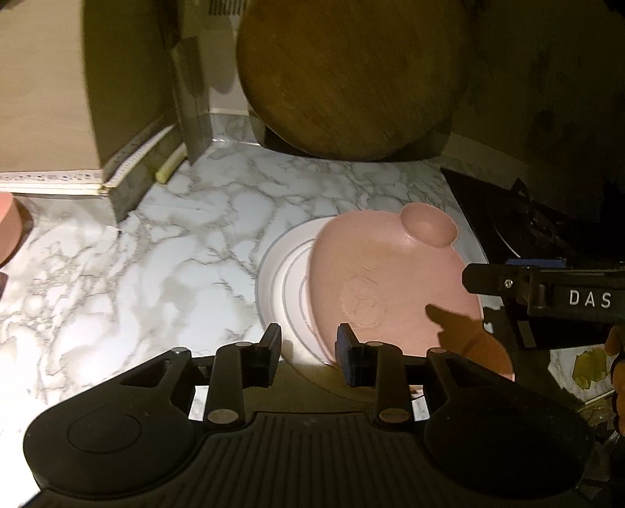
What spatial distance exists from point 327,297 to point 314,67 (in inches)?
12.39

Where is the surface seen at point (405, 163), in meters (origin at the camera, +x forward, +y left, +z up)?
(0.532, -0.188, 0.190)

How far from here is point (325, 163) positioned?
471mm

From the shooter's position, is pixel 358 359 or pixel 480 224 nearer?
pixel 358 359

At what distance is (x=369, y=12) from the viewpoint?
28.3cm

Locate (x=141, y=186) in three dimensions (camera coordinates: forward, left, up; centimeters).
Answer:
(33.5, 22.4, 9.8)

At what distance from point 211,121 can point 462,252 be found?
457mm

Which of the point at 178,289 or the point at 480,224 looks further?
the point at 480,224

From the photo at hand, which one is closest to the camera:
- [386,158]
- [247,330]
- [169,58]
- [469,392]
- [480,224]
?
[469,392]

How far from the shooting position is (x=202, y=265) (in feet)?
0.949

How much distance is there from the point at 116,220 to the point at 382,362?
33.5 centimetres

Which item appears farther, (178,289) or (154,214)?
(154,214)

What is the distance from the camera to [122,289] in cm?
25.1

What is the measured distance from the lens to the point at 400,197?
443 millimetres

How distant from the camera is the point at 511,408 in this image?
5.3 centimetres

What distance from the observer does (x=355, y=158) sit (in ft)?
1.600

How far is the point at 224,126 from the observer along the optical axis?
455 mm

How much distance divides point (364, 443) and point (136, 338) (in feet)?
0.786

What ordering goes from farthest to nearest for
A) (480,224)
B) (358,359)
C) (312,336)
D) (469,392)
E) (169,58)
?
(480,224) → (169,58) → (312,336) → (358,359) → (469,392)

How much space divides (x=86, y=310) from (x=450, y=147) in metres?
0.738

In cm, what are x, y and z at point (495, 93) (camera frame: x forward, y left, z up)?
(48.1, -42.1, 37.6)

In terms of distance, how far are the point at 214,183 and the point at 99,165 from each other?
0.169 meters

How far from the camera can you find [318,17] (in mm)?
284
